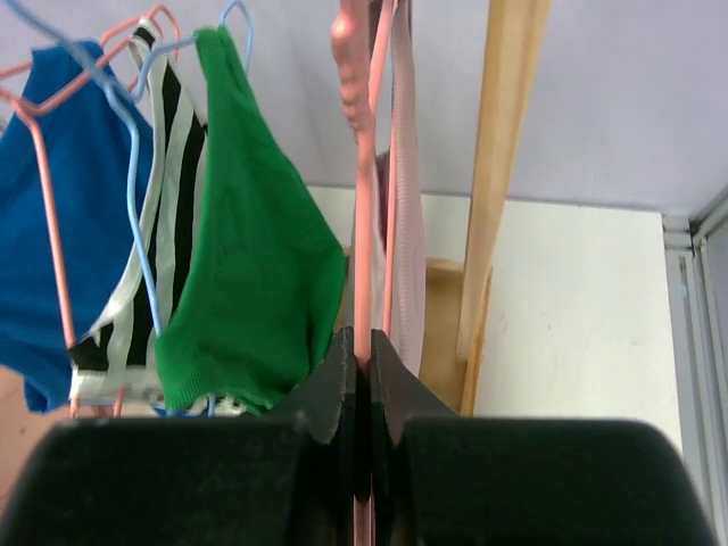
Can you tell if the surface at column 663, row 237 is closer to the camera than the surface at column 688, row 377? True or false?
False
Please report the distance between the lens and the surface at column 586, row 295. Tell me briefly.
Maybe 0.647 m.
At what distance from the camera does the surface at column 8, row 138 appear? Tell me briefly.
Looks like 0.332 m.
